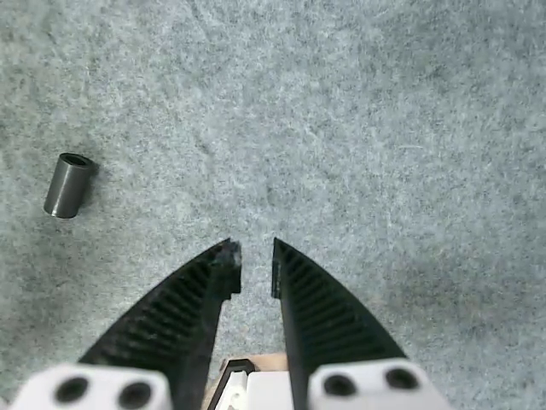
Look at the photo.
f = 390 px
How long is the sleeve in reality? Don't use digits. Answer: Four centimetres
